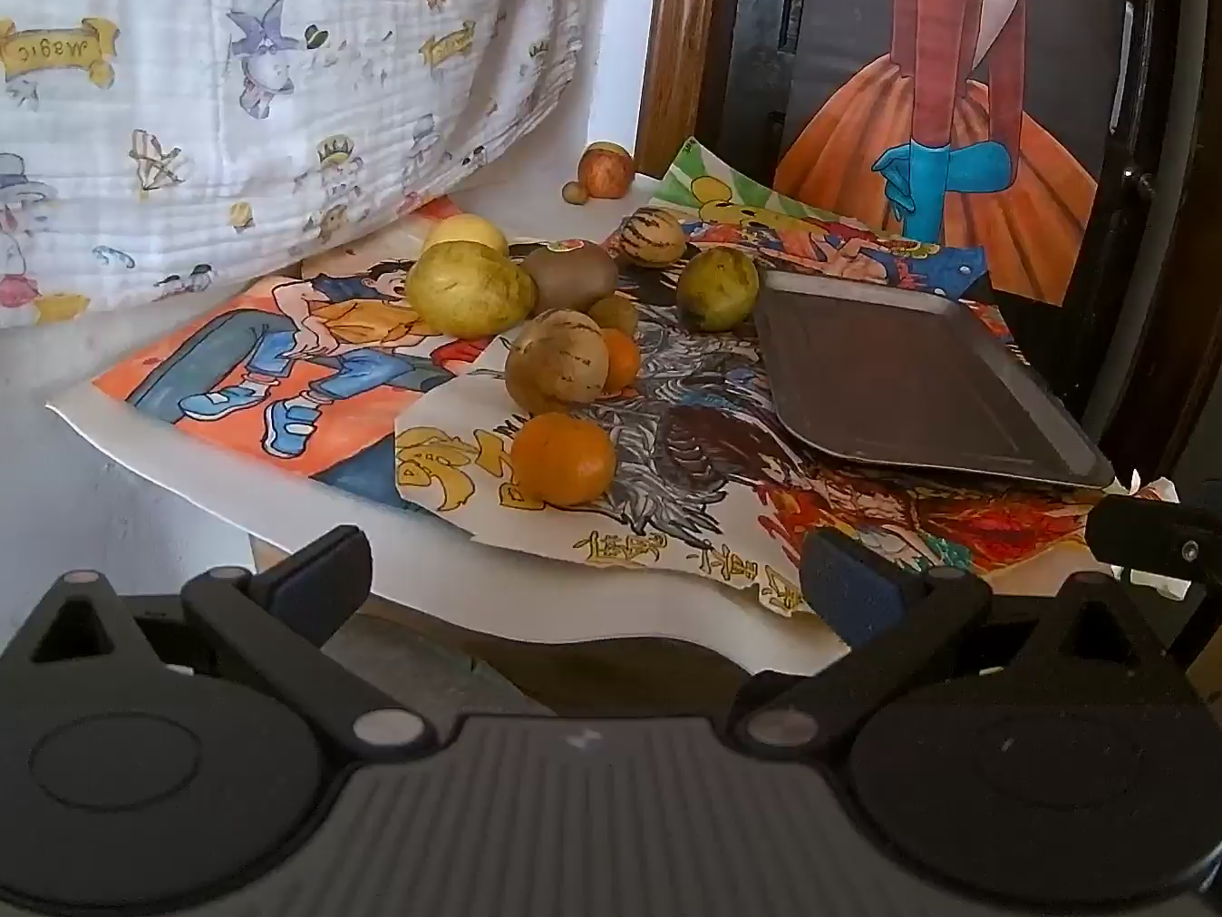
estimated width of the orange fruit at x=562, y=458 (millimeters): 38
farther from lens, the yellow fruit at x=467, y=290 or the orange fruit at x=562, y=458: yellow fruit
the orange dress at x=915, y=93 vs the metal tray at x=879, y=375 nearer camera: metal tray
